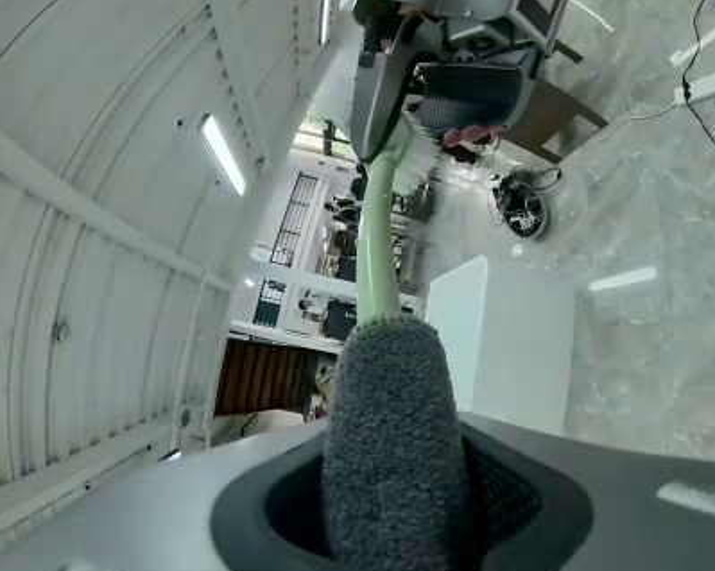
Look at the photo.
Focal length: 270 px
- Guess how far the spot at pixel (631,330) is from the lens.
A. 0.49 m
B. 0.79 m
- B
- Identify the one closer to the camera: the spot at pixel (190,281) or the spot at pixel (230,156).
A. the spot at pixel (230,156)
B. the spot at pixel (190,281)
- A
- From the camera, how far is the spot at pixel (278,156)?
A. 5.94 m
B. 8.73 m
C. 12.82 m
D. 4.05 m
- D
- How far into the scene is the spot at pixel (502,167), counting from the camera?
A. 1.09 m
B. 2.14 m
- B
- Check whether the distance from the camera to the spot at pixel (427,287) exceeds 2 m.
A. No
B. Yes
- B
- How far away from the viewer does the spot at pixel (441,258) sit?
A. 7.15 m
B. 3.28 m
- B
